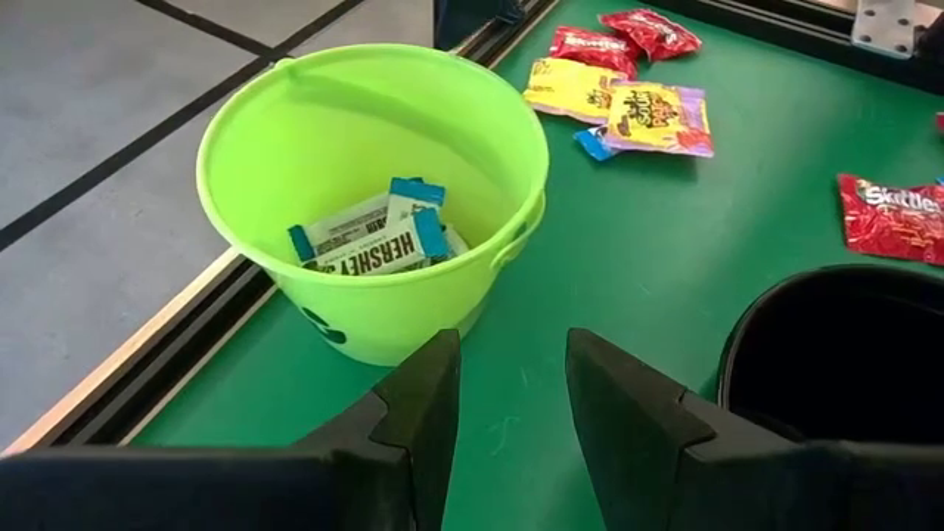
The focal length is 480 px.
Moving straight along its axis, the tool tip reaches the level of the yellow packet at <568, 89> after 33.4 cm.
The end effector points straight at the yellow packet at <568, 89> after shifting 6.7 cm right and 6.1 cm up.
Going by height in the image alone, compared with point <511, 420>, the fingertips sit higher.
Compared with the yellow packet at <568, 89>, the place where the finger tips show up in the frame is lower.
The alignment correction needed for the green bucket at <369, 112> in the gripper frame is 6.7 cm left and 4.7 cm up.
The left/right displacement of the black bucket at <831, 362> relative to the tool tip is 14.7 cm right.
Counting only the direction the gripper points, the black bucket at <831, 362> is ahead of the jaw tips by 8.7 cm.
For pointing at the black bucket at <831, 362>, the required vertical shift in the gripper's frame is down.
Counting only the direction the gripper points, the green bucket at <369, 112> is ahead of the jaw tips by 17.2 cm.
